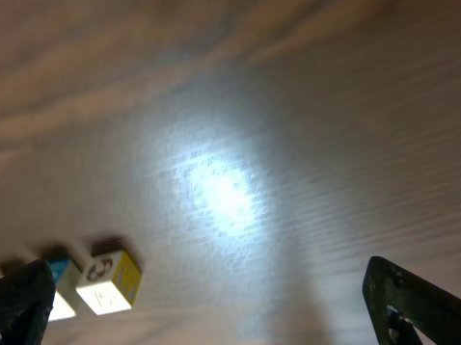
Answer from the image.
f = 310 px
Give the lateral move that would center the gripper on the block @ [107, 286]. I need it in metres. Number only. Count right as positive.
-0.065

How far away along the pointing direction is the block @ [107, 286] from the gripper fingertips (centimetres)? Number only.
8.7

